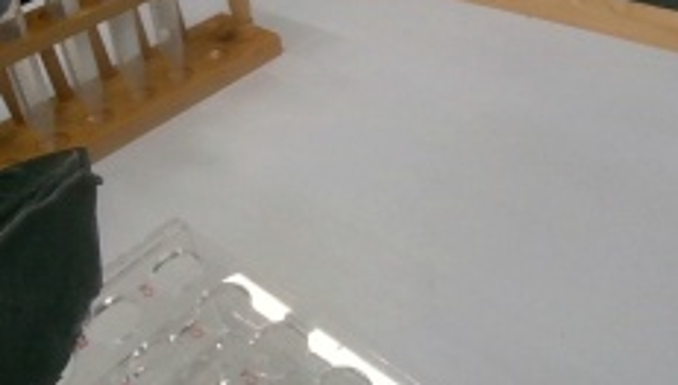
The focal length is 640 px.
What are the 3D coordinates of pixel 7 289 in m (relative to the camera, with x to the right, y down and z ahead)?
(-0.035, 0.010, 0.069)

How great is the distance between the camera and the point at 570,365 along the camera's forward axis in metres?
0.250

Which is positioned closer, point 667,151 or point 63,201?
point 63,201

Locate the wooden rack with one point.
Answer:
(57, 66)

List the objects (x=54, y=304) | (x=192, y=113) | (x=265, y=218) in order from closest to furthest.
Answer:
(x=54, y=304), (x=265, y=218), (x=192, y=113)

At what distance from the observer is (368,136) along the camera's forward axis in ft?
1.209

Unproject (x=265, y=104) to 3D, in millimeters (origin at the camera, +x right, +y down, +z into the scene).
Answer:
(-47, -56, 403)

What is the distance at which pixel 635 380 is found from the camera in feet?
0.795

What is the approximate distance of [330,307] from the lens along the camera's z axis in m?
0.283

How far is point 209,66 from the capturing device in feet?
1.371

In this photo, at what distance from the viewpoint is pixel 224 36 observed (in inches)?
17.63

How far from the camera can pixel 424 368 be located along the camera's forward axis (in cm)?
25.6

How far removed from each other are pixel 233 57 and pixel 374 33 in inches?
4.15

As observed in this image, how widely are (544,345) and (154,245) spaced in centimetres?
15.5

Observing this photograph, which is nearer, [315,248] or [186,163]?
[315,248]

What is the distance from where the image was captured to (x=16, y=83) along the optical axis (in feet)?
1.147

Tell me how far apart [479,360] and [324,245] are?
0.091 m

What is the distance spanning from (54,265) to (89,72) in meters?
0.322
